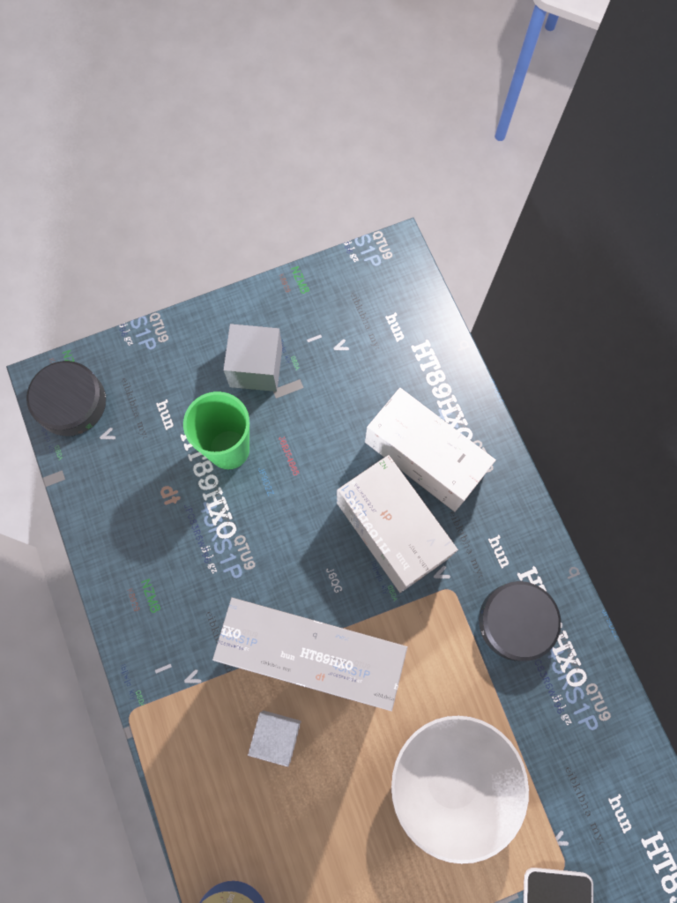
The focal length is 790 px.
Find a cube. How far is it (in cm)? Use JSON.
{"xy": [274, 738], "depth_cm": 81.3}
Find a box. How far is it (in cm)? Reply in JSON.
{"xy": [427, 449], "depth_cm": 87.1}
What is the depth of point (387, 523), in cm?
84.0
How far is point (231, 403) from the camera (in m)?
0.857
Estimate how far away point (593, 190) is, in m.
0.948
